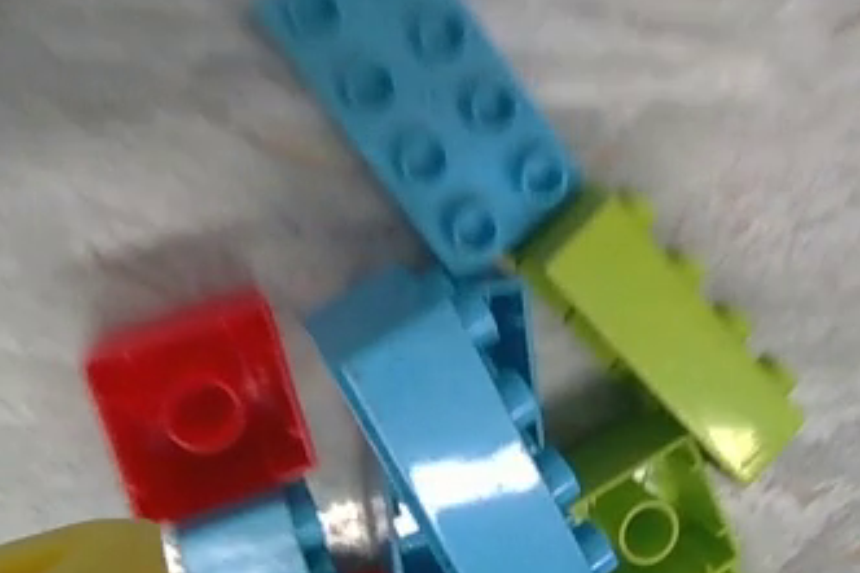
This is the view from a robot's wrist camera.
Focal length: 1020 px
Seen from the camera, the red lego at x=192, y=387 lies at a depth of 17.2 centimetres.
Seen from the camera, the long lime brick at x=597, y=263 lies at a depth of 18.6 centimetres.
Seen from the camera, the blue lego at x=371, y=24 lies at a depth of 18.0 centimetres.
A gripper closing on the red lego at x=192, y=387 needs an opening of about 3.1 centimetres.
